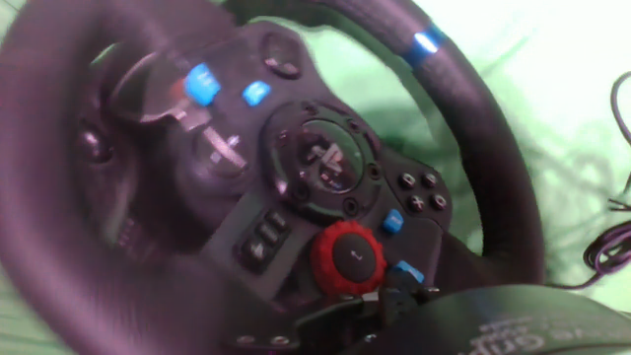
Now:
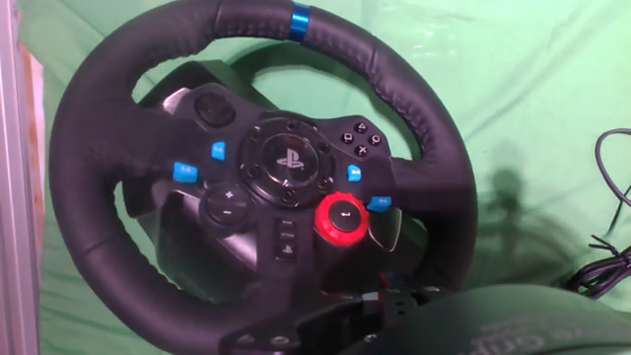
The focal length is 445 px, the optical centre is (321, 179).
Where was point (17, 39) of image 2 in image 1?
out of view
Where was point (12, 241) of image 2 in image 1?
out of view
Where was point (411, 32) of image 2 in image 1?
out of view
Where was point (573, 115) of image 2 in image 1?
[588, 57]
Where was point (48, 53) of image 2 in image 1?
out of view
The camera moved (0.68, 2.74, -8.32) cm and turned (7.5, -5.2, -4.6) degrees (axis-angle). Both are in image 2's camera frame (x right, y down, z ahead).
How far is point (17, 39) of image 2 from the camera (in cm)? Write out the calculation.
Same point in image 1: out of view, so can't triangulate
Depth ≈ 51.0 cm
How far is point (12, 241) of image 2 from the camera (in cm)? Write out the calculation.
Same point in image 1: out of view, so can't triangulate
Depth ≈ 55.6 cm
